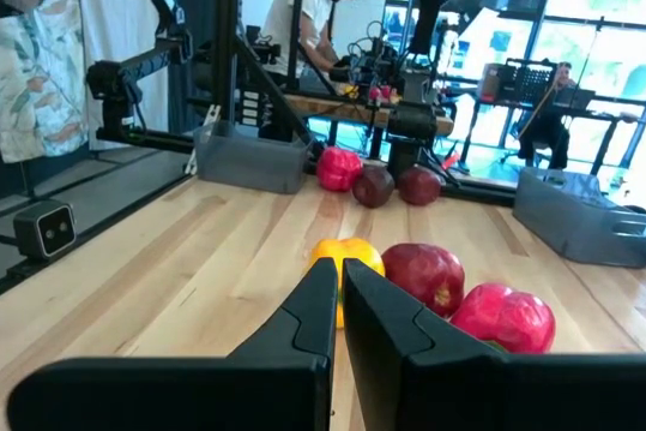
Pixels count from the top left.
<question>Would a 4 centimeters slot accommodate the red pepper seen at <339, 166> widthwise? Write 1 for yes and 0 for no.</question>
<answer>0</answer>
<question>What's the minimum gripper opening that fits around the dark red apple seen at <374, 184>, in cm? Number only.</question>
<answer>6.0</answer>
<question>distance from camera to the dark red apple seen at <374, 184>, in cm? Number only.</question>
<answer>64.3</answer>
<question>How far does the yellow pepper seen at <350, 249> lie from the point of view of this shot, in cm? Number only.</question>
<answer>34.8</answer>
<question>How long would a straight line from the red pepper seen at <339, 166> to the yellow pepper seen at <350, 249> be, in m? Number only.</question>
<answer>0.356</answer>
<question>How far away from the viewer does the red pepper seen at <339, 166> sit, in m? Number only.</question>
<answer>0.685</answer>
